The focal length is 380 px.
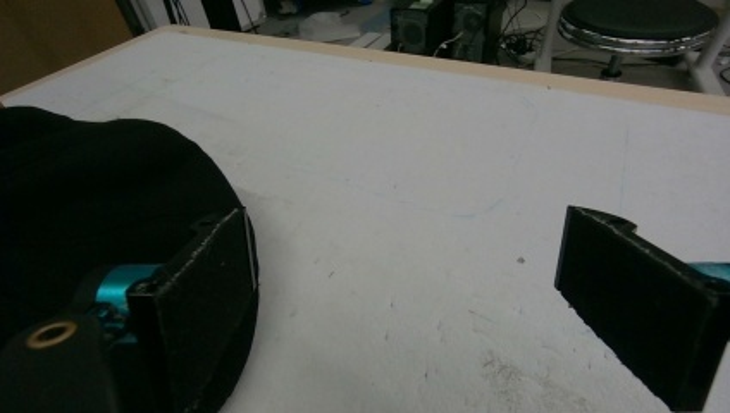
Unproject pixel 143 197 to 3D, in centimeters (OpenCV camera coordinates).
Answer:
(-11.2, -0.5, 18.9)

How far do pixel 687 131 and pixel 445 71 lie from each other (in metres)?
0.220

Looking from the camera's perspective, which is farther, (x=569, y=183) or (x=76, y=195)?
(x=569, y=183)

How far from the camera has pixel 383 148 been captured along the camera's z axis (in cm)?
31.3

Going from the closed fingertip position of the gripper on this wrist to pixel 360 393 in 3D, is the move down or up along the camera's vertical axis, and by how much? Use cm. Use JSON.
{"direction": "down", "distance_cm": 8.2}

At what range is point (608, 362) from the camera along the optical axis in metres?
0.175

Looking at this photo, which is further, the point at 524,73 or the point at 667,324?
the point at 524,73

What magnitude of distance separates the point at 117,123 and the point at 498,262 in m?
0.238

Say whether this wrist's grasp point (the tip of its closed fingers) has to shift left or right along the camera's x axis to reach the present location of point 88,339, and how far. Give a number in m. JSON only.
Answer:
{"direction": "left", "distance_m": 0.049}

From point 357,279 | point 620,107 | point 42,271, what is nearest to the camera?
point 42,271

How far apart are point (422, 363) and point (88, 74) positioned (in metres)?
0.574

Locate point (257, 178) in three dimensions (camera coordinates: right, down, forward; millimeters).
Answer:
(-86, -22, 301)

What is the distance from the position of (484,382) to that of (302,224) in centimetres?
14.8

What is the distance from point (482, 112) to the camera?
0.338 metres

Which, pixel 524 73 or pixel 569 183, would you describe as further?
pixel 524 73

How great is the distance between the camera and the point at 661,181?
255 millimetres

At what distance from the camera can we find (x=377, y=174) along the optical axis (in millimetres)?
289

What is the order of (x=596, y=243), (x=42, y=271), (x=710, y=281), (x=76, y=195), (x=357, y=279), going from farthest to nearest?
(x=357, y=279), (x=76, y=195), (x=42, y=271), (x=596, y=243), (x=710, y=281)

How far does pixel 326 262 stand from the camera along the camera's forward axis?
0.233m

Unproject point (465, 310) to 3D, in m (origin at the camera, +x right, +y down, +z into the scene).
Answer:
(0.054, 0.056, 0.200)

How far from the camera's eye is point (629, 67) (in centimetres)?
163.8

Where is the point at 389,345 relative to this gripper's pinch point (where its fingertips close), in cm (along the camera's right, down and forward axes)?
(0.4, 6.4, 7.8)

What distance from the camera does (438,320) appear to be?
0.650ft

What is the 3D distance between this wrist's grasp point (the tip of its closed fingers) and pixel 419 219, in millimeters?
142

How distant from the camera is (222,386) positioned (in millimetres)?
174

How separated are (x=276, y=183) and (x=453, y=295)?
0.161m

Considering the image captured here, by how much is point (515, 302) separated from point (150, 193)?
201 millimetres
